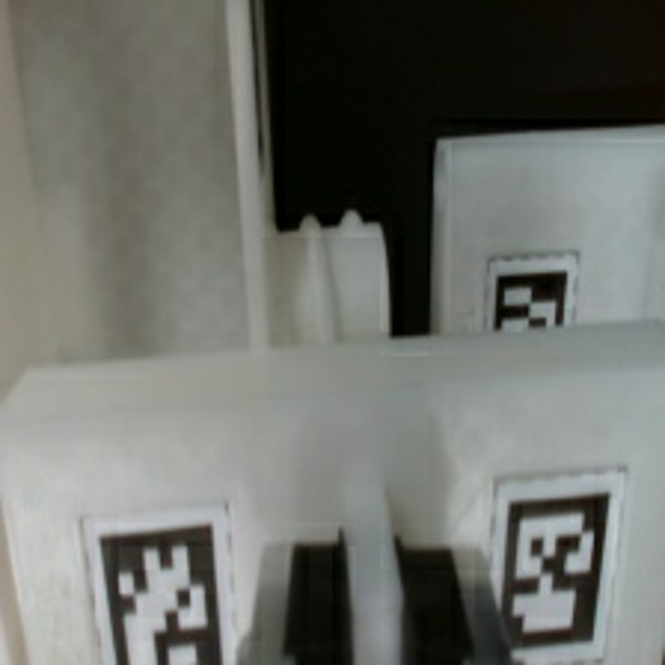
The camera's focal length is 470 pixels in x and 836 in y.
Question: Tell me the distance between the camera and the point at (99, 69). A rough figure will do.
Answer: 120 mm

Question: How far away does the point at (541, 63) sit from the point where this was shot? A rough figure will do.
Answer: 130 mm

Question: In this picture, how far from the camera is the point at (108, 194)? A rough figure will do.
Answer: 126 mm

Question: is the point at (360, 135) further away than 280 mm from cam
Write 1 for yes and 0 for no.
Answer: 0

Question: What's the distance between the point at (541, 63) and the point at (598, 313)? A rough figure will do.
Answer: 42 mm

